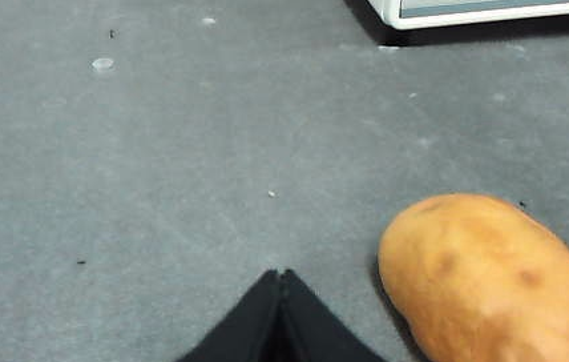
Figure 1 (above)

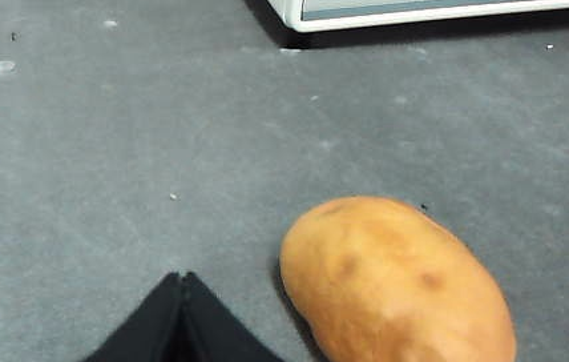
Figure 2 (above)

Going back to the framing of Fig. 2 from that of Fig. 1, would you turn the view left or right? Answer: Right.
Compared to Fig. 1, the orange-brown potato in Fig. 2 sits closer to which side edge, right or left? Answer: Left.
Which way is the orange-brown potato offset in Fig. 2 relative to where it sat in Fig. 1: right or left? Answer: Left.
